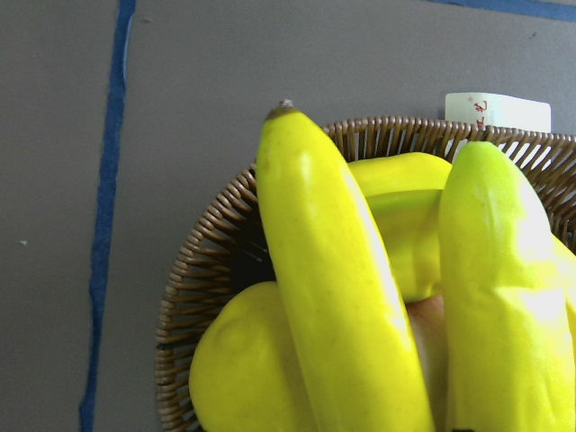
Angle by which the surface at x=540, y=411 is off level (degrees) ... 4 deg
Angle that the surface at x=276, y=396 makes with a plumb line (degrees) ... 79 deg
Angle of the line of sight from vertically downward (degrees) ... 5 deg
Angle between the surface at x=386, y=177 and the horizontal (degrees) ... 53 deg
